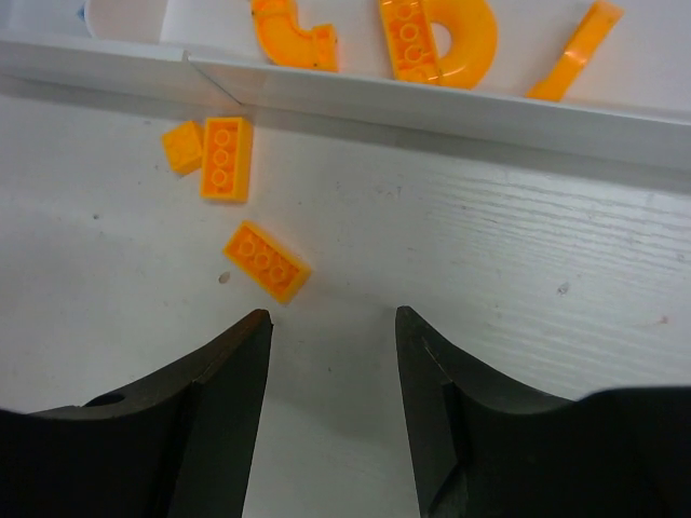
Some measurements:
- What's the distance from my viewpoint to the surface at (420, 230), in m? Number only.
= 0.154
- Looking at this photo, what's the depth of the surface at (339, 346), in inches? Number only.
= 6.3
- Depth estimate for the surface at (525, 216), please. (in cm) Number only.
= 14.6
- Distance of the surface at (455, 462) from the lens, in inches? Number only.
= 2.6
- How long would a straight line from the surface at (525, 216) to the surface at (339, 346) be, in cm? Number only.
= 8.1
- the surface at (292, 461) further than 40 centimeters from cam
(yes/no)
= No
